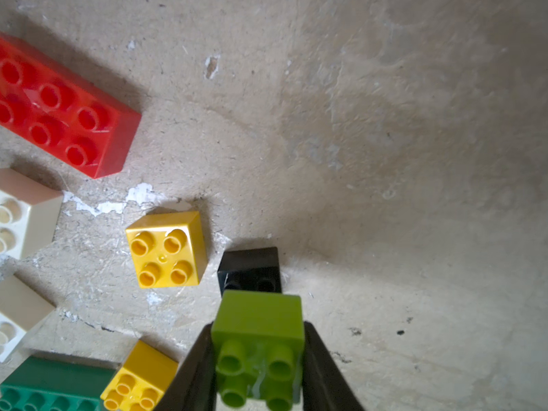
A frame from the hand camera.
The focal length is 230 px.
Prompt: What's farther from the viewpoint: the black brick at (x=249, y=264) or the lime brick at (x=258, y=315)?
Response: That would be the black brick.

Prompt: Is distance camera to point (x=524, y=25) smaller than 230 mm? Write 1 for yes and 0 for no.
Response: 1

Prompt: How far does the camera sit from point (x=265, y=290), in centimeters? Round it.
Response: The depth is 12 cm.

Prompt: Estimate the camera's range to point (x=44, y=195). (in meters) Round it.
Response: That's 0.11 m.

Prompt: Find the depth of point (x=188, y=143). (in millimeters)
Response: Looks like 115 mm.

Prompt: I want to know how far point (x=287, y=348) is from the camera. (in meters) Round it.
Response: Roughly 0.08 m.

